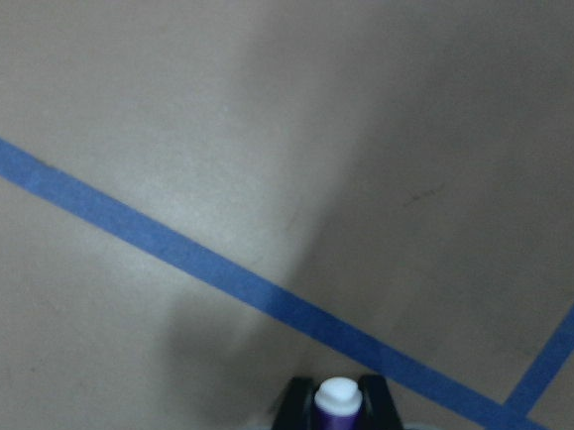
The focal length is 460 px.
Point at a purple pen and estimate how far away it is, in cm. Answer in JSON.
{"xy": [337, 398], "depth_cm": 14.0}
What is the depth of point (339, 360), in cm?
15.1
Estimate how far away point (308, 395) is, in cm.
14.2
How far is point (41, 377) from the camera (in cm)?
14.6
